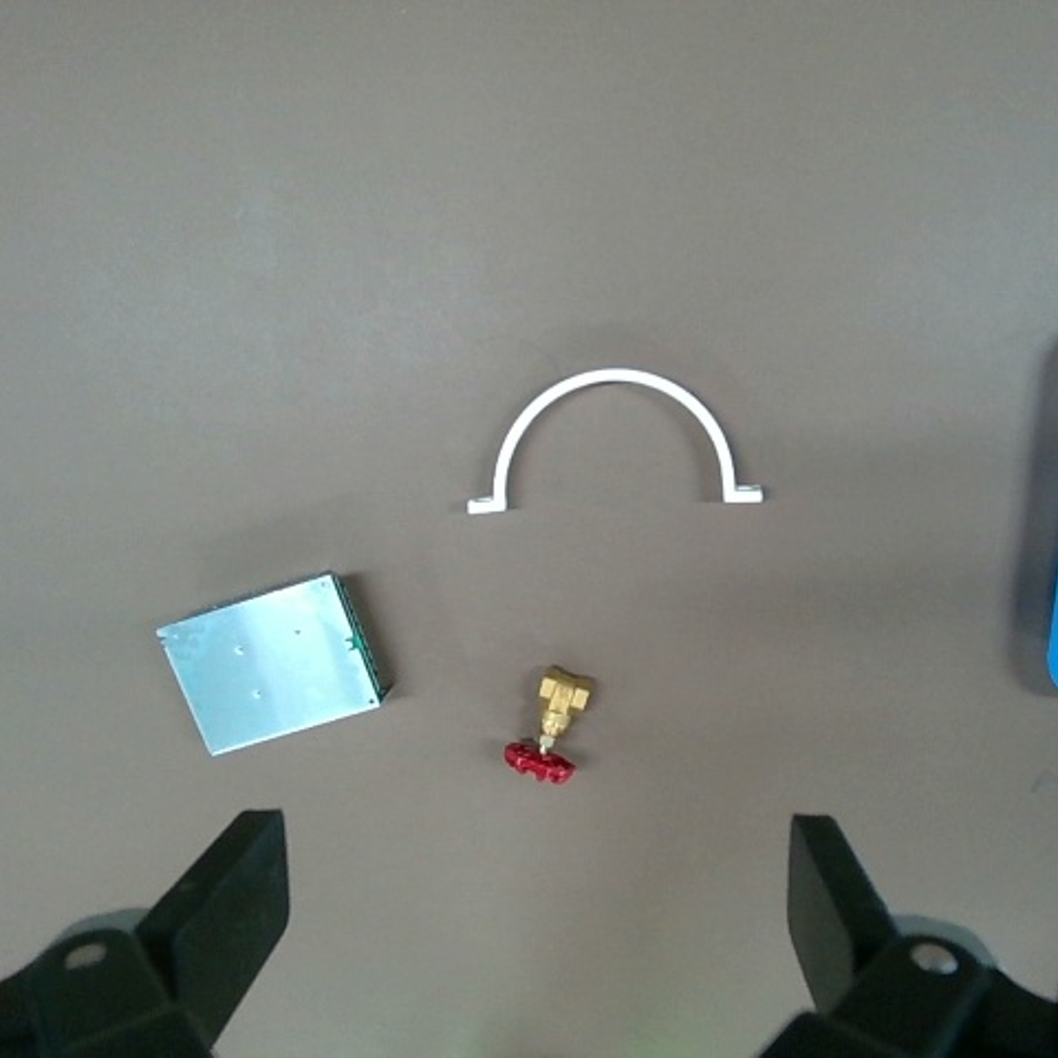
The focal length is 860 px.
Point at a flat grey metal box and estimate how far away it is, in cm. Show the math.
Pixel: (274, 662)
Opposite edges: (184, 691), (367, 635)
Apparent span = √((367 - 184)² + (691 - 635)²) = 191 px
True span ≈ 13.6 cm
Depth = focal length · true span / apparent span = 860 · 13.6 / 191 = 61.2 cm
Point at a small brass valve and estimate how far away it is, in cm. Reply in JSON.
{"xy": [552, 726], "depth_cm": 60.6}
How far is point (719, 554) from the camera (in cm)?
60.5
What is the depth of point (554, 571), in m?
0.610
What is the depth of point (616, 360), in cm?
58.0
